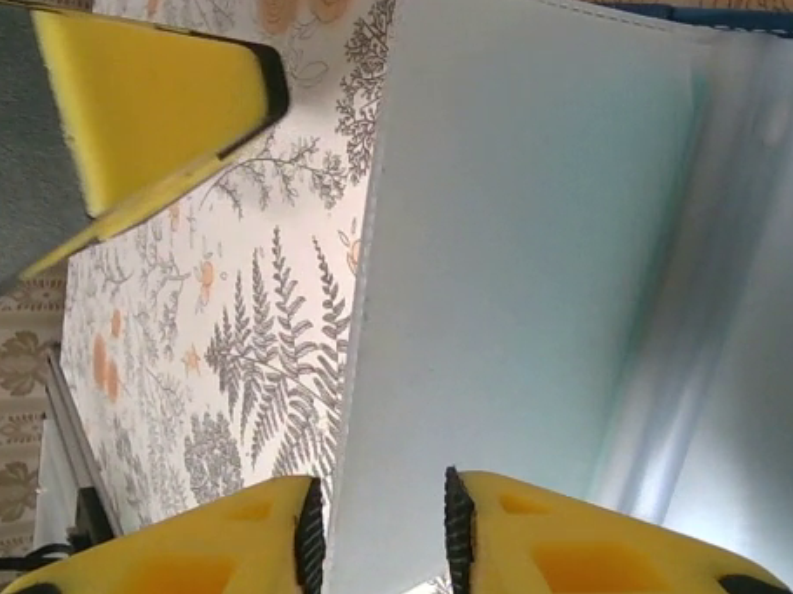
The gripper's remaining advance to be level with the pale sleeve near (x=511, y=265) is 0.017 m.
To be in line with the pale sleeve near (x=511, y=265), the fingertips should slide 0.018 m right.
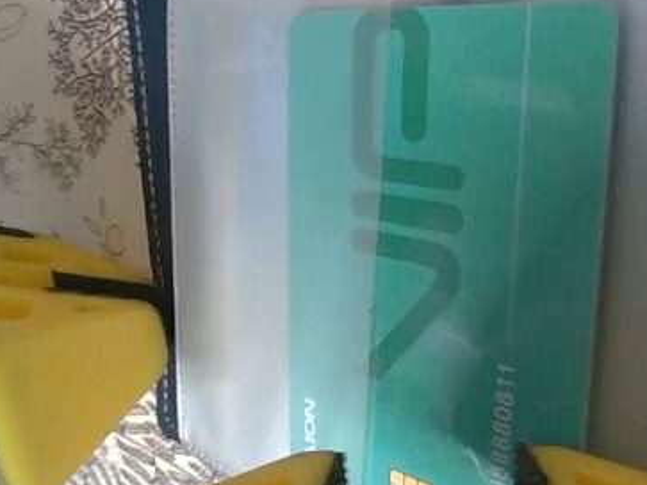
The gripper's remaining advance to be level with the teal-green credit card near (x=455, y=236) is 0.019 m.
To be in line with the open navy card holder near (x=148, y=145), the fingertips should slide 0.056 m left.
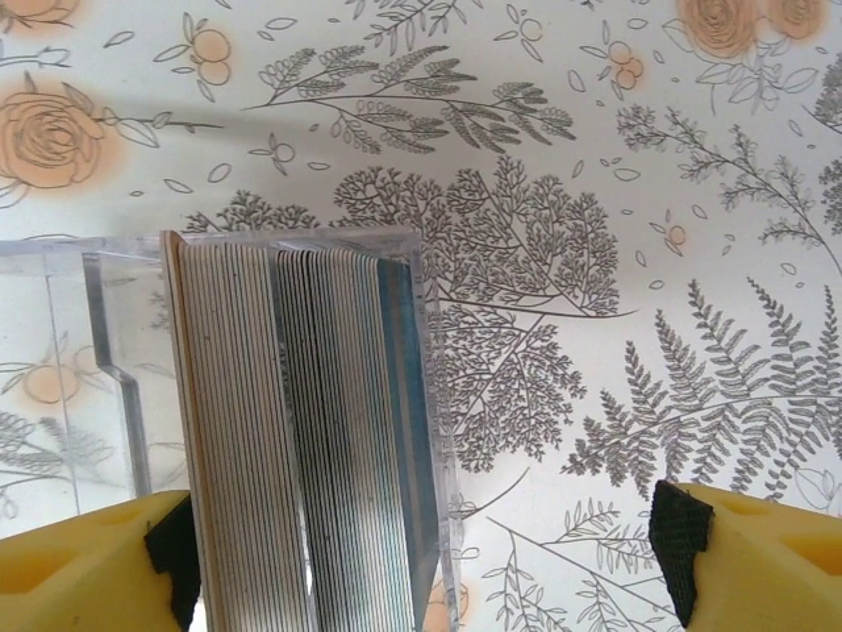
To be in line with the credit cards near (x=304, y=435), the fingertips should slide 0.022 m left.
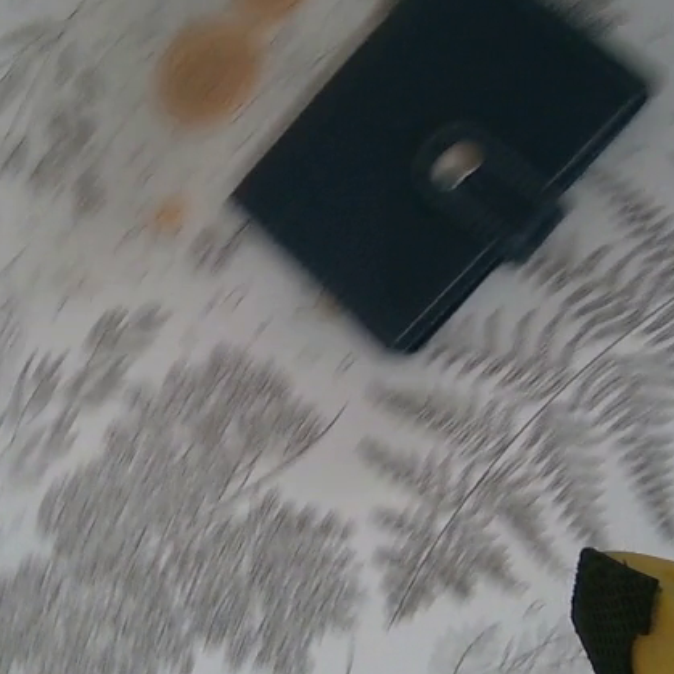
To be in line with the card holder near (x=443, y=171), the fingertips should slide 0.050 m right.
